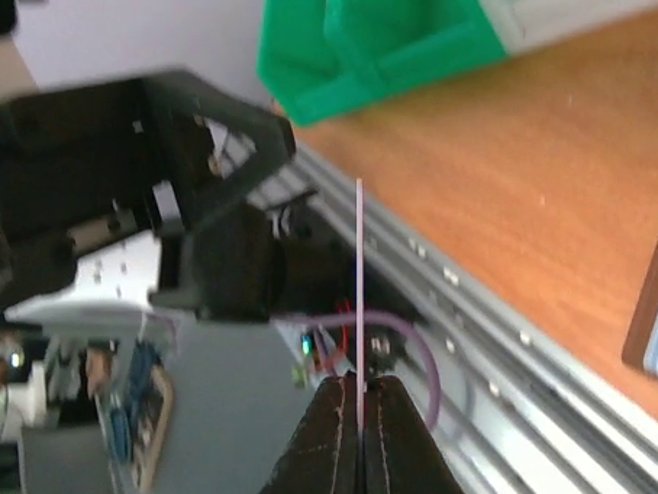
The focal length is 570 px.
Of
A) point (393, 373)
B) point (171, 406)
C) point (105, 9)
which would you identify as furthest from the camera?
point (171, 406)

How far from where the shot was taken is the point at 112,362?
0.95 m

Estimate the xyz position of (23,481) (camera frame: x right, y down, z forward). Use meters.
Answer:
(-0.441, 0.338, 0.867)

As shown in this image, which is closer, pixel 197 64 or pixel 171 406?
pixel 197 64

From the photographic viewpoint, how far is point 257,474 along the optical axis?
0.56 m

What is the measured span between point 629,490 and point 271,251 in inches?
10.28

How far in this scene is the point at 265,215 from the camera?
0.41 metres

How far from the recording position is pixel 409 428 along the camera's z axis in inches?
2.88

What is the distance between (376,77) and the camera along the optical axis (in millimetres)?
410

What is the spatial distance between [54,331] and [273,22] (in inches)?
18.96

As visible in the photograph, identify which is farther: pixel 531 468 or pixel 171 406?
pixel 171 406

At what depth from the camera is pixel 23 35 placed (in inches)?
22.14

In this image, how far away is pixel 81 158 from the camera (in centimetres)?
21.2

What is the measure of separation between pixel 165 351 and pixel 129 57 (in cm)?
39.2

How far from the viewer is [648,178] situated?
0.924 ft

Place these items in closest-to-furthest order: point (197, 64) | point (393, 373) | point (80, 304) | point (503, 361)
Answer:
1. point (503, 361)
2. point (393, 373)
3. point (80, 304)
4. point (197, 64)

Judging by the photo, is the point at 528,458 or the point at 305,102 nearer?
the point at 528,458

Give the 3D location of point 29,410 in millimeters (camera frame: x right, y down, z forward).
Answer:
(-634, 345, 1261)

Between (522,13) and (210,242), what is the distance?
24.3cm

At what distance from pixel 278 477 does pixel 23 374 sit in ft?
4.92

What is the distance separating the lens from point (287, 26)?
507 millimetres

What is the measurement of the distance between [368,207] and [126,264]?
19.2cm

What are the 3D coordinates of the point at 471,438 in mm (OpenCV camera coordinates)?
(89, 118, 357)
